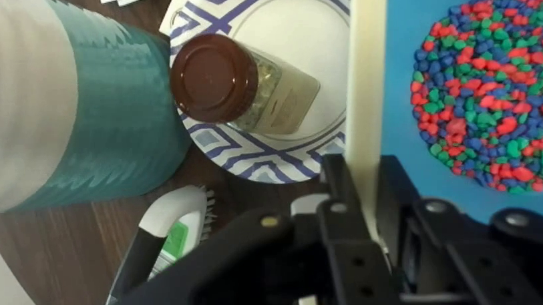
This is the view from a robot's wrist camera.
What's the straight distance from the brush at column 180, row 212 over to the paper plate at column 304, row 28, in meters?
It's about 0.150 m.
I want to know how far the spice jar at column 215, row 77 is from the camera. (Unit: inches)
Close to 9.4 in.
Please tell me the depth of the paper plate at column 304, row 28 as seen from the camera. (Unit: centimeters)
33.3 cm.
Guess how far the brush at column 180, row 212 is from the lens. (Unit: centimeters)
Approximately 32.4 cm.
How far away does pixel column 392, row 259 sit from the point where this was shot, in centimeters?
Its depth is about 14.2 cm.
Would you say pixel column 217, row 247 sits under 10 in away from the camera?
Yes.
